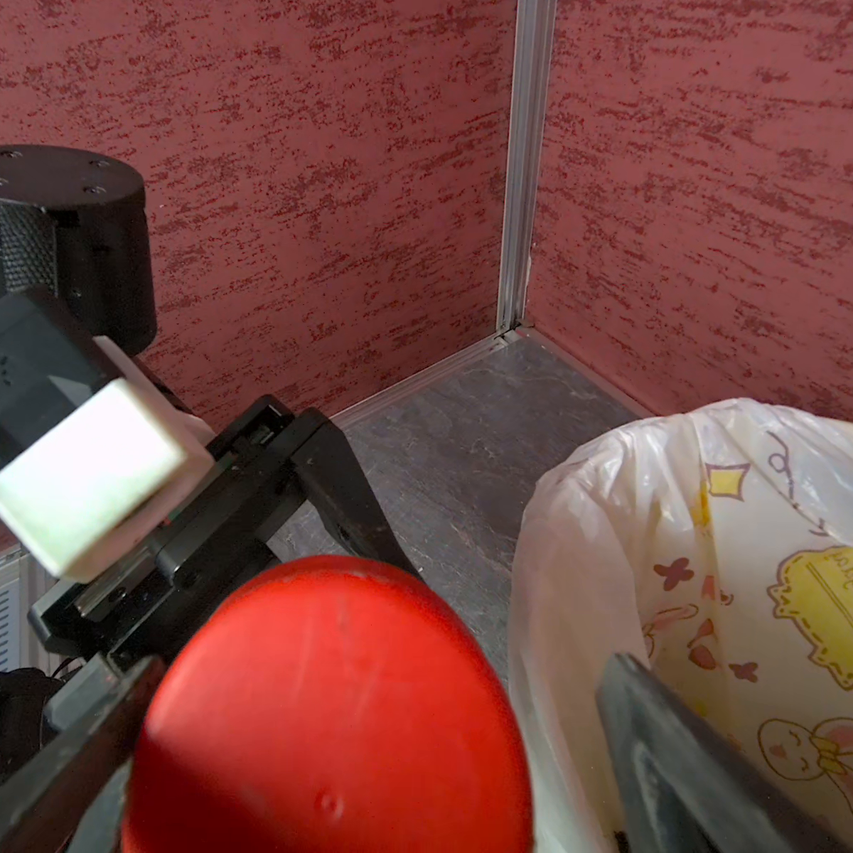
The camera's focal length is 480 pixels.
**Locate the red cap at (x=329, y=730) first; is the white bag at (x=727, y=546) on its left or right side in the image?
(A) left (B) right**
(B)

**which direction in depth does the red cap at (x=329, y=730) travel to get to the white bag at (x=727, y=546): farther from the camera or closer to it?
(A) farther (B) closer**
(A)

